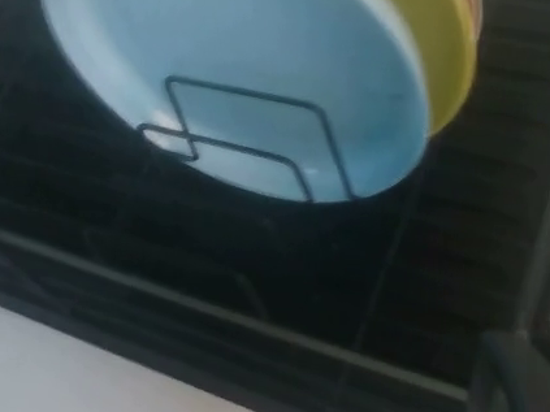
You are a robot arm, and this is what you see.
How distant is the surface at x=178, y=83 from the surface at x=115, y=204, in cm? around 8.6 cm
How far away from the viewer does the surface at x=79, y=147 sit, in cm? around 47.8 cm
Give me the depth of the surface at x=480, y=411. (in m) around 0.112 m
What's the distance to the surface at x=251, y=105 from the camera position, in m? around 0.400 m
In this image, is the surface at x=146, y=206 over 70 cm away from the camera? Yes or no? no
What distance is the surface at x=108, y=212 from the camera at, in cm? around 44.5 cm
